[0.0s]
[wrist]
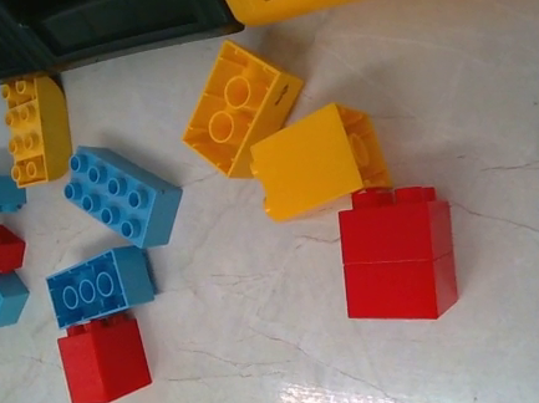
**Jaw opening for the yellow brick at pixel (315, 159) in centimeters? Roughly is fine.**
About 3 cm, judging by the image.

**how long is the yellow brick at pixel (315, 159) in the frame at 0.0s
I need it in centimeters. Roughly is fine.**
Roughly 5 cm.

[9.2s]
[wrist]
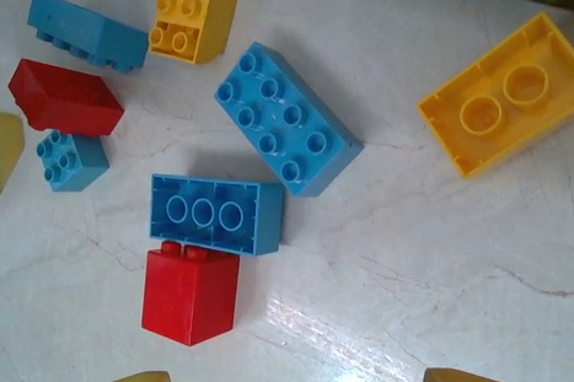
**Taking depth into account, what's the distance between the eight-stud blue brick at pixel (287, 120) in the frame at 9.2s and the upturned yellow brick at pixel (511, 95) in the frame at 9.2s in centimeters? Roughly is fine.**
Close to 8 cm.

